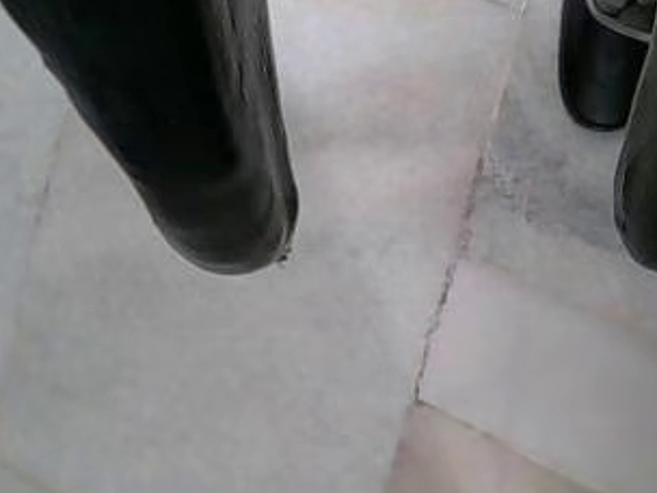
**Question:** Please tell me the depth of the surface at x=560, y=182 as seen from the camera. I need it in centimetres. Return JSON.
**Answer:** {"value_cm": 61.6}

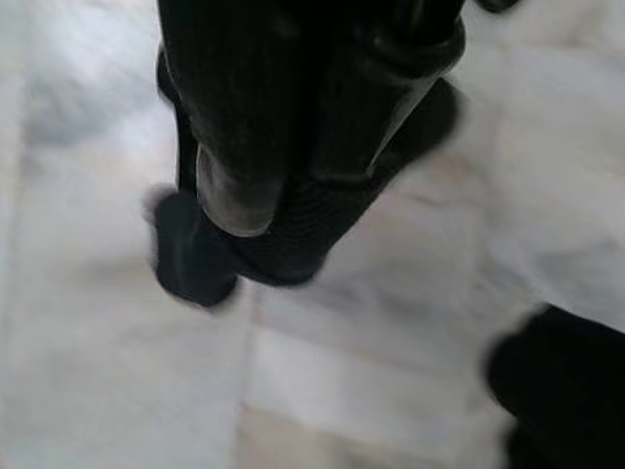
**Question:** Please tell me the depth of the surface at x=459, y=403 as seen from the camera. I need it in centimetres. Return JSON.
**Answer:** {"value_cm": 71.0}

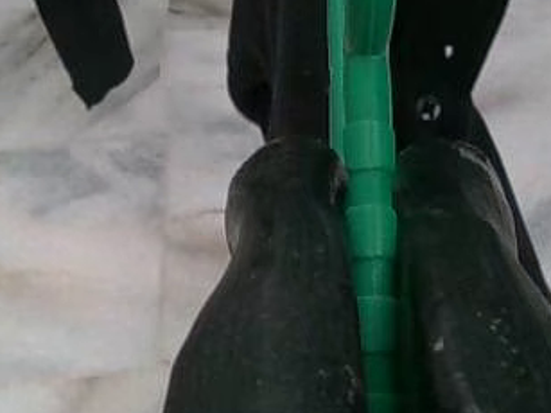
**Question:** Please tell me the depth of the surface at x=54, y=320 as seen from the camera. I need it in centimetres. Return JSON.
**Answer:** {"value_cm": 92.0}

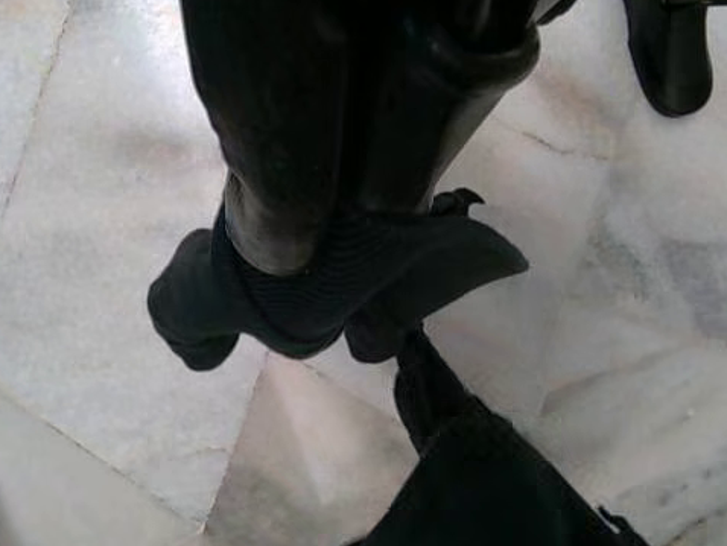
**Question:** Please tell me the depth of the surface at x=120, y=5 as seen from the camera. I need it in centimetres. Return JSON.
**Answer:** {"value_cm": 61.6}

